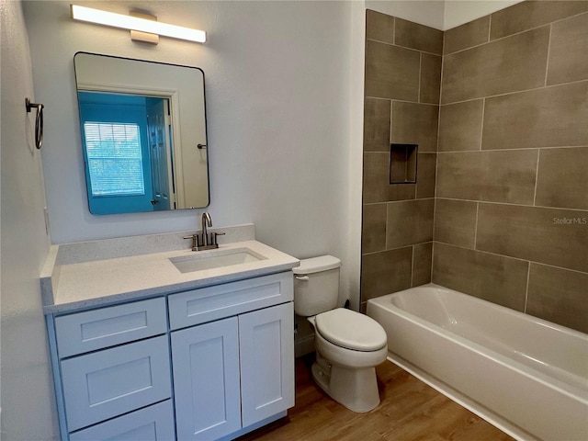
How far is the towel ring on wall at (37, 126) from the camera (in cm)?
133.7
